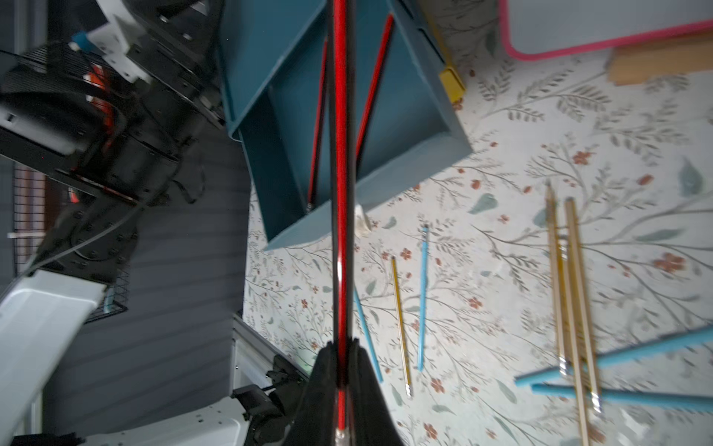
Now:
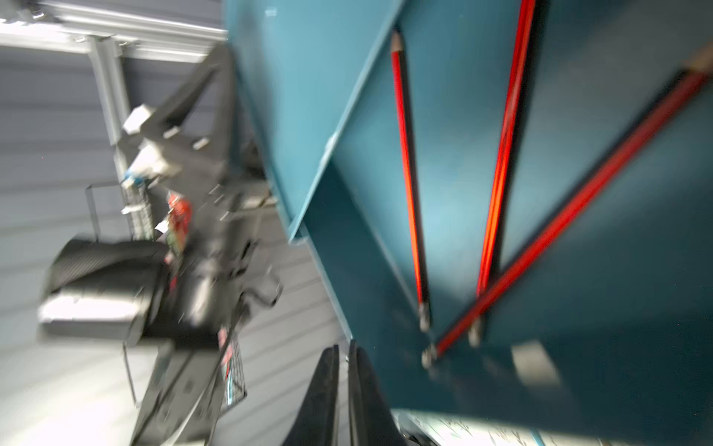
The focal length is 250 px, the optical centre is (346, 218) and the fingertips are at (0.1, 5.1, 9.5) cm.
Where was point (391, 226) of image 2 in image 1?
[298, 156]
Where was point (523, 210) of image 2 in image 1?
[374, 139]
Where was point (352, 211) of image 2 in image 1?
[276, 135]
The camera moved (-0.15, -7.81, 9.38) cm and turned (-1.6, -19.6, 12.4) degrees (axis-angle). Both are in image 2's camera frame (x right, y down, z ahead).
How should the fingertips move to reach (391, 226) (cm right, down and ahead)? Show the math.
In image 1: (298, 156)
Lens distortion: small, but non-square pixels can throw off triangulation
Depth by eye ≈ 19.7 cm
Right of the camera = (x − centre x) × depth / focal length = (391 − 346) × 19.7 / 250 = 3.5 cm
Down from the camera = (y − centre y) × depth / focal length = (226 − 218) × 19.7 / 250 = 0.6 cm
From the fingertips = (right, down, depth) − fingertips = (3.5, 0.6, 19.7) − (0.1, 5.1, 9.5) = (3.4, -4.5, 10.2) cm
Is that point where the fingertips would close? no
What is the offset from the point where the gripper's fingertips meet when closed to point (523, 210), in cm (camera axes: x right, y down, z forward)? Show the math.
In image 1: (374, 139)
Lens distortion: small, but non-square pixels can throw off triangulation
Depth by eye ≈ 12.0 cm
Right of the camera = (x − centre x) × depth / focal length = (523 − 346) × 12.0 / 250 = 8.5 cm
Down from the camera = (y − centre y) × depth / focal length = (210 − 218) × 12.0 / 250 = -0.4 cm
From the fingertips = (right, down, depth) − fingertips = (8.5, -0.4, 12.0) − (0.1, 5.1, 9.5) = (8.4, -5.5, 2.5) cm
Is that point where the fingertips would close? no
